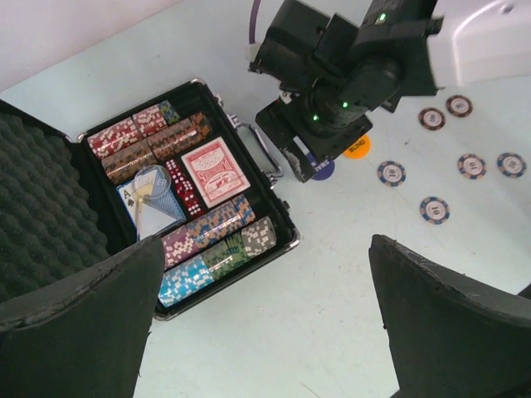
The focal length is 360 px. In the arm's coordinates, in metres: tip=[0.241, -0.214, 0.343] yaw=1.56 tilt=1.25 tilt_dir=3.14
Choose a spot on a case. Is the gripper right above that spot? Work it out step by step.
Case: pixel (25, 219)
Where the gripper would land: (274, 307)
Gap right in the picture ≈ -0.242 m
Gap up in the picture ≈ 0.071 m
Picture right, in the arm's axes = (cos(yaw), sin(yaw)) = (cos(1.56), sin(1.56)) = (0.011, 1.000)
Picture up, in the arm's axes = (-sin(yaw), cos(yaw)) = (-1.000, 0.011)
Move = gap right · picture right + gap up · picture up = -0.242 · (0.011, 1.000) + 0.071 · (-1.000, 0.011) = (-0.074, -0.241) m
Goal = tip + move = (0.241, -0.214) + (-0.074, -0.241) = (0.167, -0.455) m
Length of the move = √((-0.074)² + (-0.241)²) = 0.252 m
Lined up (within 0.02 m)? 0.252 ≥ 0.02, so no
